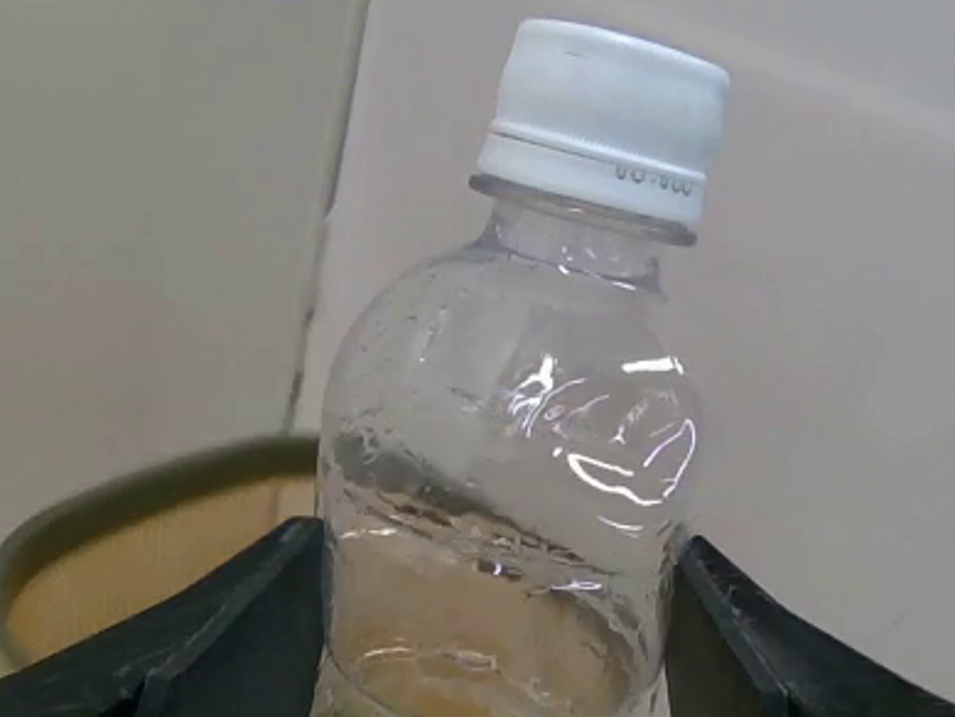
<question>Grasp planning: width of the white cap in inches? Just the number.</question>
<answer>0.8</answer>
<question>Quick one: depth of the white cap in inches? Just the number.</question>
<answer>4.7</answer>
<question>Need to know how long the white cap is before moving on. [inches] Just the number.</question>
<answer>1.1</answer>
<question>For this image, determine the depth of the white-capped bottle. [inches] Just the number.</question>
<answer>5.1</answer>
